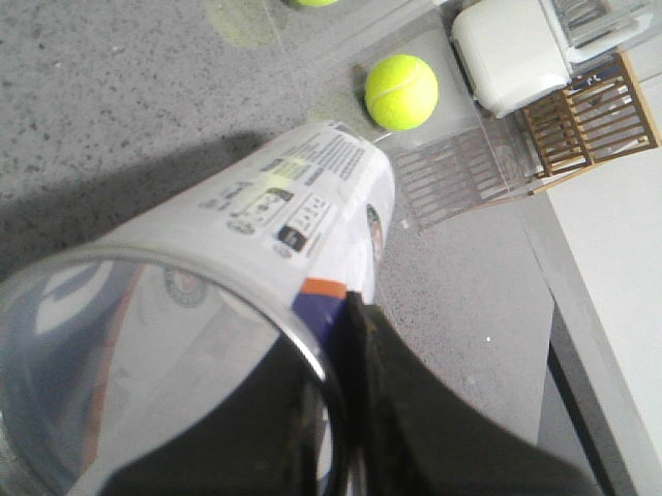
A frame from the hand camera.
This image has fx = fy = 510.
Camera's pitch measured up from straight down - 60 deg
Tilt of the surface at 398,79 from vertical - 20 deg
